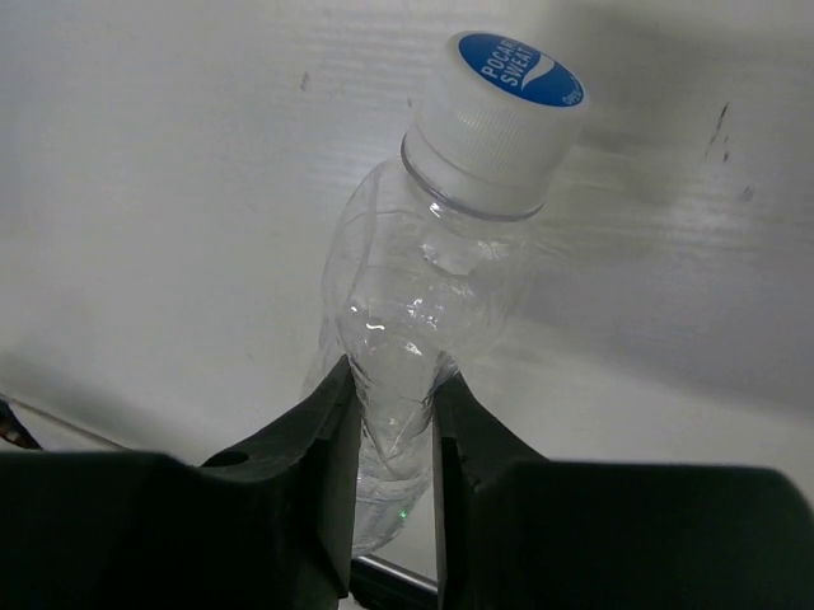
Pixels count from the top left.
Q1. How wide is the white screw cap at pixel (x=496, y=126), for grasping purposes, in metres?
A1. 0.036 metres

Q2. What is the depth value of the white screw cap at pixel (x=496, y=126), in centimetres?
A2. 10.7 centimetres

